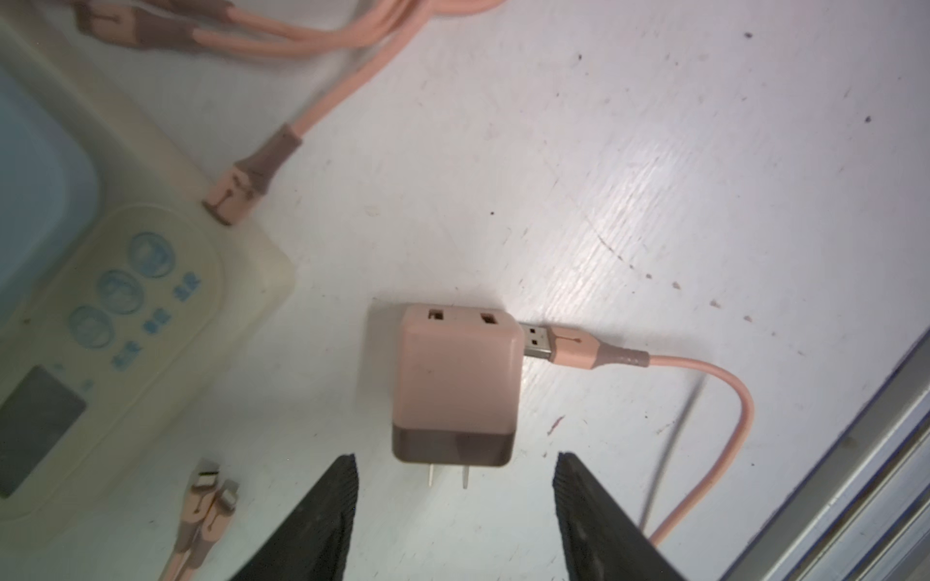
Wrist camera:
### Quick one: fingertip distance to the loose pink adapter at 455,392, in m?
0.021

